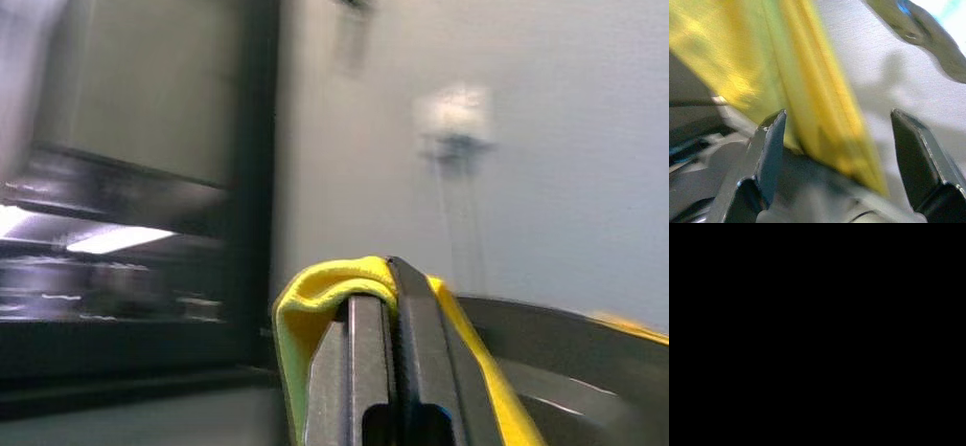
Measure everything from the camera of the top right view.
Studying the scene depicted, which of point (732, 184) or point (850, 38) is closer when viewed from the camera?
point (732, 184)

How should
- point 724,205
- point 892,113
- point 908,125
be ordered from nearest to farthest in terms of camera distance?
point 724,205
point 908,125
point 892,113

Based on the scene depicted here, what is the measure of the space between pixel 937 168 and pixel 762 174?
2.56 inches

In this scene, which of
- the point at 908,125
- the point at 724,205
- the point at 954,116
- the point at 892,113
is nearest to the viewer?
the point at 724,205

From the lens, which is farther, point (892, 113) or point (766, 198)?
point (892, 113)

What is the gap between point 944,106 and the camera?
46.3cm

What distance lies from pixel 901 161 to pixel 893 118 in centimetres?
2.4

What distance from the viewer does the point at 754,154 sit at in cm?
7.4

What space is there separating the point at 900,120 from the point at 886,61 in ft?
1.485

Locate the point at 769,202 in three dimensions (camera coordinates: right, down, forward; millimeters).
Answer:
(-19, 37, 77)

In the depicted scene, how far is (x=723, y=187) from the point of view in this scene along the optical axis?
6.7cm

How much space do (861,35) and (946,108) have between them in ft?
0.945

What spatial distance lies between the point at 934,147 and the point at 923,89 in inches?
18.26

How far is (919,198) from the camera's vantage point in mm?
76

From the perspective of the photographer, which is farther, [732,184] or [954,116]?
[954,116]

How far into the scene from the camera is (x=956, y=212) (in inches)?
2.68

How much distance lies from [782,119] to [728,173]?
1.60 inches

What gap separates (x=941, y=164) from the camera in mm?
69

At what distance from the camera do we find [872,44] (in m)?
0.506

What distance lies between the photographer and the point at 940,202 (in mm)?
68

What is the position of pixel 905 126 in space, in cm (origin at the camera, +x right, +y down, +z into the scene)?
(4.3, 0.7, 9.0)

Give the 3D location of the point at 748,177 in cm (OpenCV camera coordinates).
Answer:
(-2.4, 2.3, 6.6)

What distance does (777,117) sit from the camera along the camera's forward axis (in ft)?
0.319
